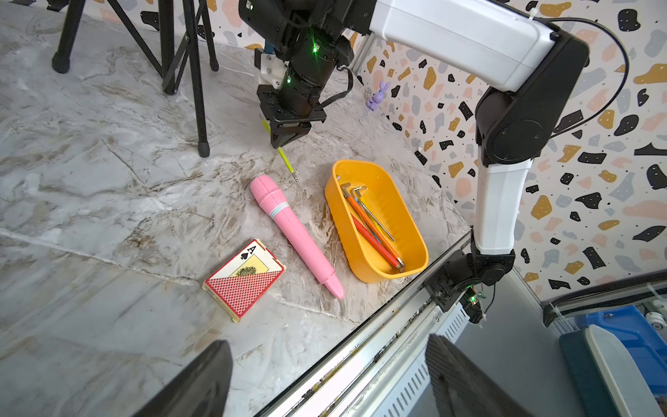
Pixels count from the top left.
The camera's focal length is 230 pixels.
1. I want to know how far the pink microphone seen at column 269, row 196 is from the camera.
roughly 37.3 centimeters
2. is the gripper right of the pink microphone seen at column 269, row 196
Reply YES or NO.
YES
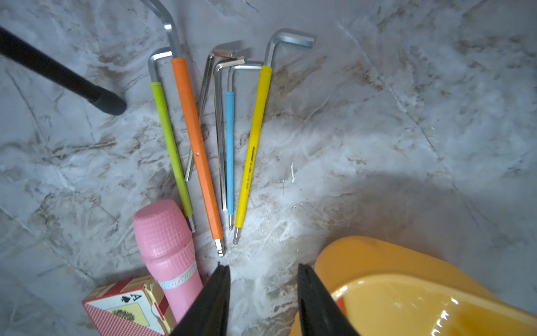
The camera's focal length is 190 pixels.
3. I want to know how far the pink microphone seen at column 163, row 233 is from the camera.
roughly 16.1 centimeters
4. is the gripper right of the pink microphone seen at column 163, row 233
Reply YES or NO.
YES
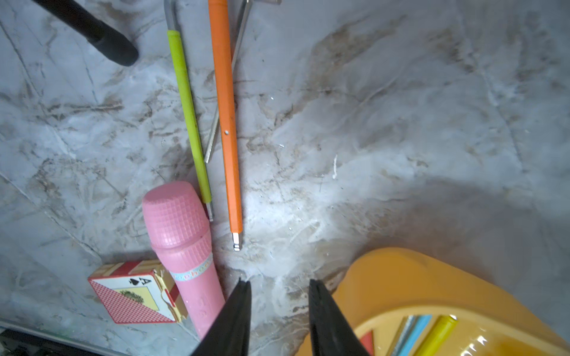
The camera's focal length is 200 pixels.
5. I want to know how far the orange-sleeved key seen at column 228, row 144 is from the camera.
roughly 14.8 centimeters
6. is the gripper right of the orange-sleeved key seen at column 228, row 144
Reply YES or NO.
YES
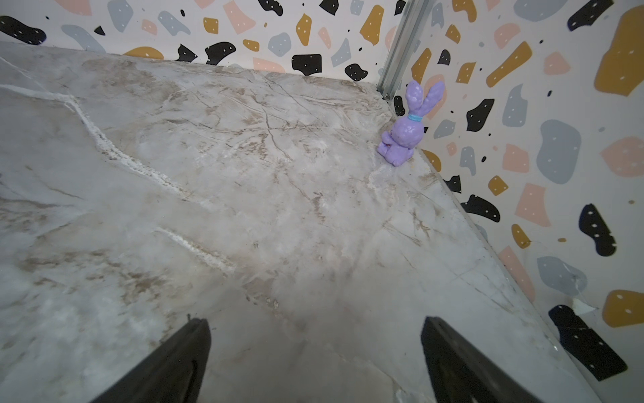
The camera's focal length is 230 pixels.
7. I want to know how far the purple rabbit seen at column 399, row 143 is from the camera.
roughly 26.3 centimeters
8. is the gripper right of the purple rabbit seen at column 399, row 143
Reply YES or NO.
NO
